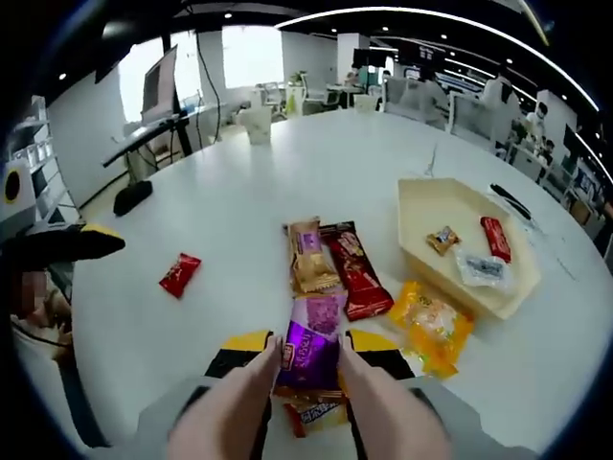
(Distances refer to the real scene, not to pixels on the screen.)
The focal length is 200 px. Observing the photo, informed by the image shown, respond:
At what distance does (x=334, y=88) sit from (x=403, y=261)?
144.21 inches

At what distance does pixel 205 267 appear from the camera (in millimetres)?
178

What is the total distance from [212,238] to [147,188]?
0.807 feet

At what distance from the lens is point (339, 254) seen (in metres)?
0.171

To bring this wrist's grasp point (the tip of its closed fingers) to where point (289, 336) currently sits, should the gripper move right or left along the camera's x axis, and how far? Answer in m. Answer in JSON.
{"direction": "left", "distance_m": 0.024}

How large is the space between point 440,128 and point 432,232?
1.992 m

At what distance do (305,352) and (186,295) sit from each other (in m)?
0.121

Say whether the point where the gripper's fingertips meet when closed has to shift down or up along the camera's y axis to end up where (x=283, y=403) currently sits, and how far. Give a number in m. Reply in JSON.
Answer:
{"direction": "down", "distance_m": 0.048}

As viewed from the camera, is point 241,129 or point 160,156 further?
point 241,129

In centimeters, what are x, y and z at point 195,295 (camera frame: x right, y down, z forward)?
(-10.2, 5.2, 15.6)

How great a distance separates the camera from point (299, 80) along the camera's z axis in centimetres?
288.4

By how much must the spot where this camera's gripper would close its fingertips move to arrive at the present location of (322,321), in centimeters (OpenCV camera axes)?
(-0.3, 0.0, -0.4)

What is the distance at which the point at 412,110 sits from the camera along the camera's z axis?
53.39 inches

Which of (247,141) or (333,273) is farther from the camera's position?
(247,141)

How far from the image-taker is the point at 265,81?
3.844 metres

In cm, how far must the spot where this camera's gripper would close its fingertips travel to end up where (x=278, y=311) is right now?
4.1

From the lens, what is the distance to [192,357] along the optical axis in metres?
0.116

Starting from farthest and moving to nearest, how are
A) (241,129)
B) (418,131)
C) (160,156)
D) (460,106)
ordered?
(241,129) > (160,156) > (460,106) > (418,131)

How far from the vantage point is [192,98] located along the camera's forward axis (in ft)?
9.889

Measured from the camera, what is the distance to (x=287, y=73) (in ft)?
13.108

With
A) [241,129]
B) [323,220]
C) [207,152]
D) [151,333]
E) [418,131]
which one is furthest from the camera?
[241,129]

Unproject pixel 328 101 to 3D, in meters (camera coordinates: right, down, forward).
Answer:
(0.303, -2.316, 2.875)

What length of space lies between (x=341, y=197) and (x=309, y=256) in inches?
4.68

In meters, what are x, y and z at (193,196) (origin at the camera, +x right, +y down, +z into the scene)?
(-0.180, -0.062, 0.272)

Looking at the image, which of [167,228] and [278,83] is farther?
[278,83]

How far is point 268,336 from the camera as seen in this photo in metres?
0.093

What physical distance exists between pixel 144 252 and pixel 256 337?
213mm
